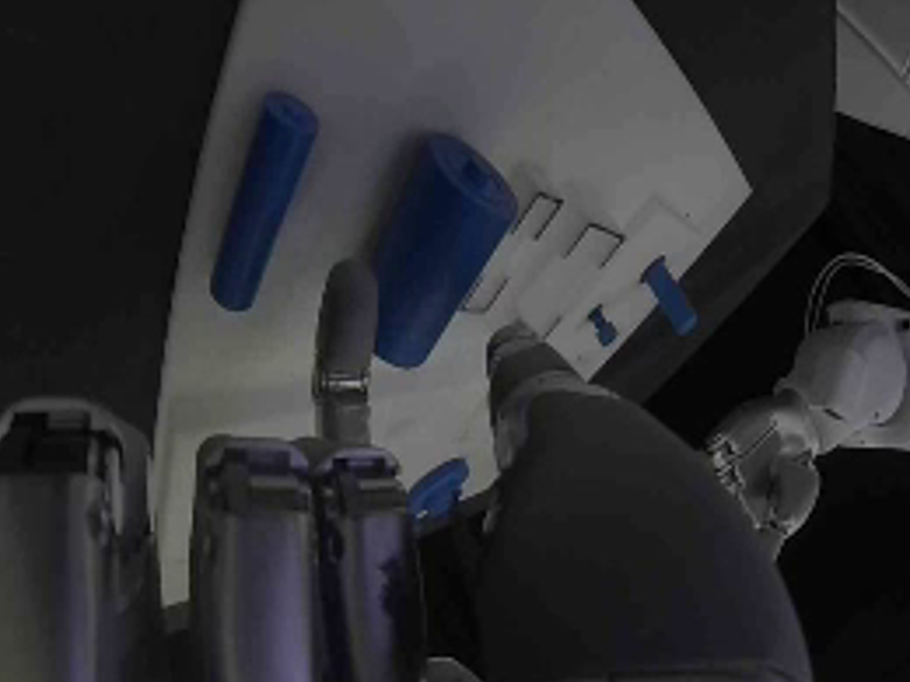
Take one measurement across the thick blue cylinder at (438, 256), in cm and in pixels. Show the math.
Actual span: about 3.0 cm
Edge pixels: (387, 234), (477, 273)
Apparent span = sqrt((477 - 387)^2 + (273 - 234)^2) = 98 px
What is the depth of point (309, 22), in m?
0.096
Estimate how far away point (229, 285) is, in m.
0.123
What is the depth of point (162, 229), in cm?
11.7
